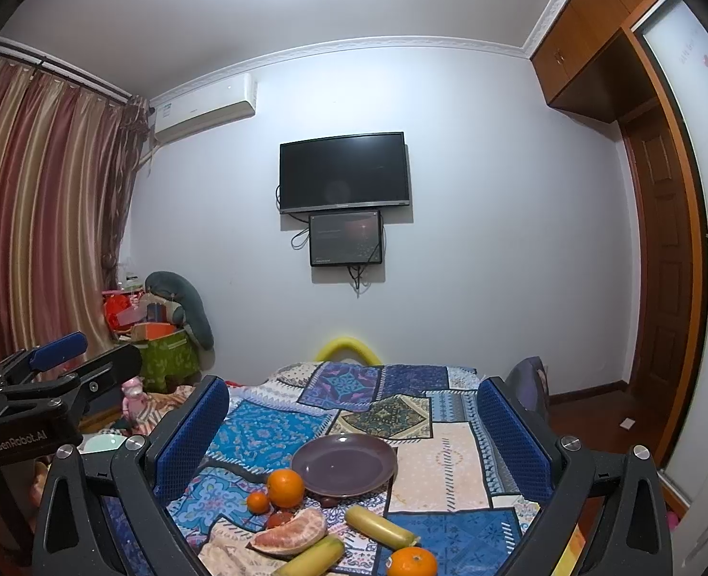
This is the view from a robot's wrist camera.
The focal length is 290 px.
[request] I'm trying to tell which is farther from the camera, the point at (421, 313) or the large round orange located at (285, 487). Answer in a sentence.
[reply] The point at (421, 313) is more distant.
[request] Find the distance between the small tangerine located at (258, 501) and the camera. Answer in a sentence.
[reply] The depth is 0.35 m.
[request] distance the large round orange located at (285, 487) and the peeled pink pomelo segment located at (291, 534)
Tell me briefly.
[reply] Looks like 0.10 m.
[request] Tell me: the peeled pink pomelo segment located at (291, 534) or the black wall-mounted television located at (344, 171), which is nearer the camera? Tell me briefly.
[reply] Looks like the peeled pink pomelo segment.
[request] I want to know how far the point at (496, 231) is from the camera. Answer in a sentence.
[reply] The point at (496, 231) sits about 1.53 m away.
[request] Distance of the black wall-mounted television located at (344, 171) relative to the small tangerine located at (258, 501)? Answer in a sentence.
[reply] It's about 1.54 m.
